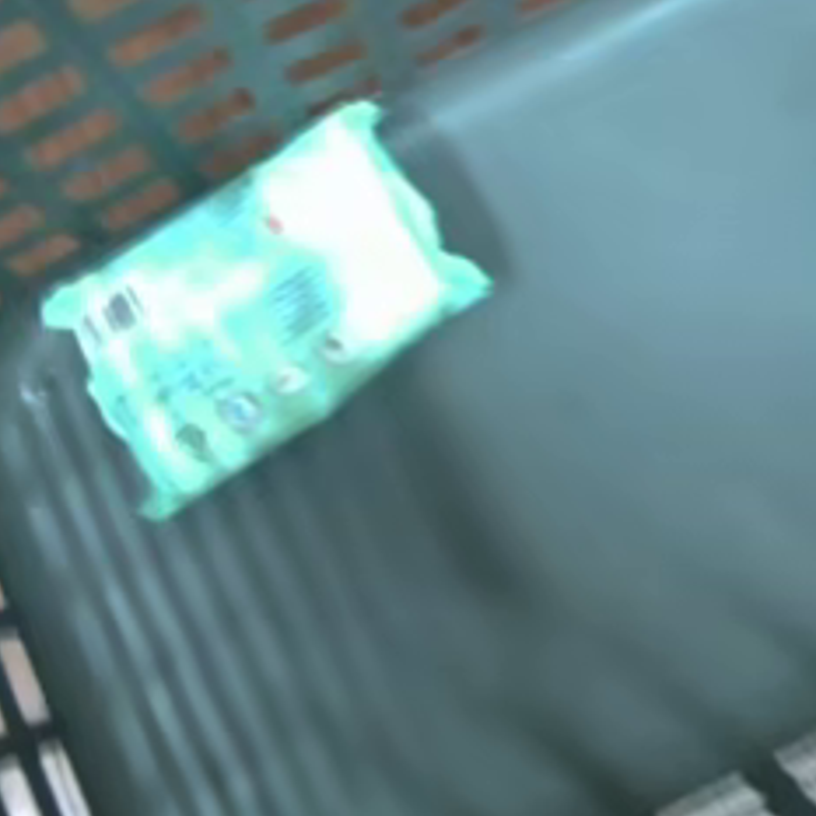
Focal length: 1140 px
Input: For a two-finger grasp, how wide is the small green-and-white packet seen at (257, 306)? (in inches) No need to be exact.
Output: 3 inches
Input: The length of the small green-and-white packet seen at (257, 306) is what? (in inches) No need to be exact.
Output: 5 inches
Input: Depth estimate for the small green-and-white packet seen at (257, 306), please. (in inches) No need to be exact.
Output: 14 inches
